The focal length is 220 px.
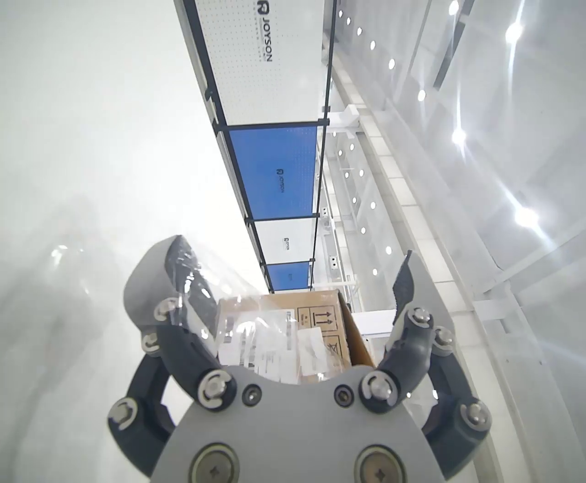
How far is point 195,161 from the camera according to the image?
0.25 metres

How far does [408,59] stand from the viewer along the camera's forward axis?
5033mm

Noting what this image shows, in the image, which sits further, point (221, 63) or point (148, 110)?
point (221, 63)

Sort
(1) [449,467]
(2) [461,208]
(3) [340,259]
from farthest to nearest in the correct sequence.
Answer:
1. (3) [340,259]
2. (2) [461,208]
3. (1) [449,467]

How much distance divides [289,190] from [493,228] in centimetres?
421.5

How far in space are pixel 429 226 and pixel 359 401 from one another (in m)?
6.41

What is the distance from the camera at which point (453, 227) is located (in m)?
5.00

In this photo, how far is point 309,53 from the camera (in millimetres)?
1753

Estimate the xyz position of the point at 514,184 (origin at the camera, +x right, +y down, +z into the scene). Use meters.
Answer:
(3.858, -1.034, 3.690)

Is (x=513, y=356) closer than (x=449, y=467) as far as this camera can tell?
No

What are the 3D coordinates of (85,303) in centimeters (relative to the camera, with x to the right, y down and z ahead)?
(-10.8, 3.2, 10.5)

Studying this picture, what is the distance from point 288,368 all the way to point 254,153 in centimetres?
254.9

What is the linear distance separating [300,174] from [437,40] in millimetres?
4786

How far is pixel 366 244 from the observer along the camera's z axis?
6.76m

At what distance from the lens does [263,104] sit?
2057mm

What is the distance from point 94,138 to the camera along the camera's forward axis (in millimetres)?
113

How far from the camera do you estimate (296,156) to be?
254.5 centimetres
